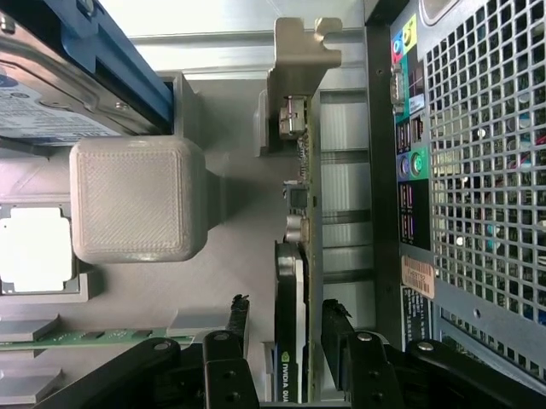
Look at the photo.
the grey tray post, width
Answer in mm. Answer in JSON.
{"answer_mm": 29}
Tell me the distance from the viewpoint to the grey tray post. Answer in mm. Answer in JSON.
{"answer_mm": 73}
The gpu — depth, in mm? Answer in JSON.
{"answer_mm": 142}
